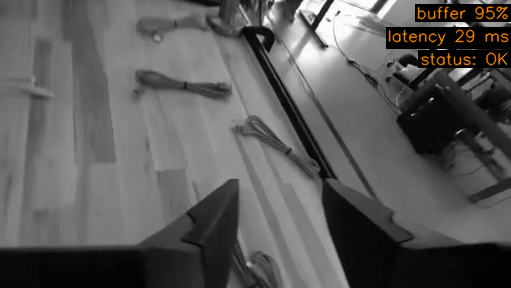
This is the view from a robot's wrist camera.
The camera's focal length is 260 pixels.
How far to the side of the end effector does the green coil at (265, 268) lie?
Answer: left by 0.004 meters
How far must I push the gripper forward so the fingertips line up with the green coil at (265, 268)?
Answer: 0.150 meters
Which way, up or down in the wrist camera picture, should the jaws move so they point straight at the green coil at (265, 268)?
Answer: down
